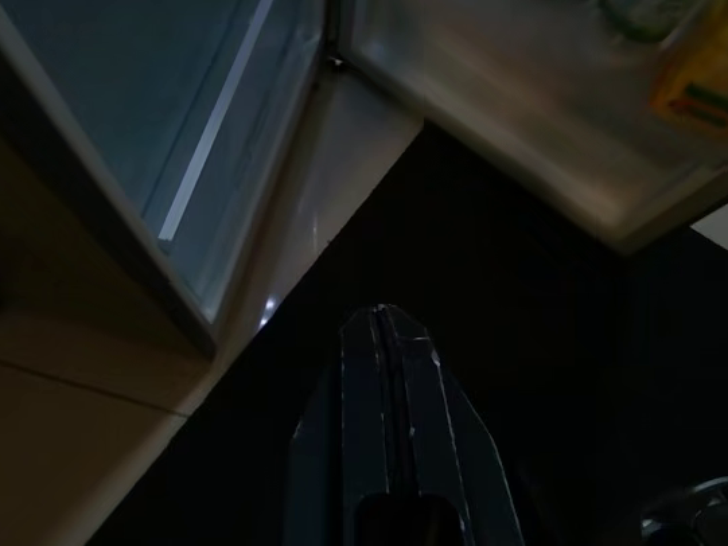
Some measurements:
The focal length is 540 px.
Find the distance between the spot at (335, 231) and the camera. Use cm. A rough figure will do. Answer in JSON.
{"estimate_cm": 75}

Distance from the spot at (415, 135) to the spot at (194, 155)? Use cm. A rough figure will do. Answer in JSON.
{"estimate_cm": 42}

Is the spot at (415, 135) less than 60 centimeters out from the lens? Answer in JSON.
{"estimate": false}

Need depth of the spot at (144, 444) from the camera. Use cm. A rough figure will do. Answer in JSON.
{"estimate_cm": 64}

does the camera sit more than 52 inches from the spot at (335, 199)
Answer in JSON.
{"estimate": false}

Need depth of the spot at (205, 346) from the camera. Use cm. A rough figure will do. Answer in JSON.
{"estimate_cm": 60}

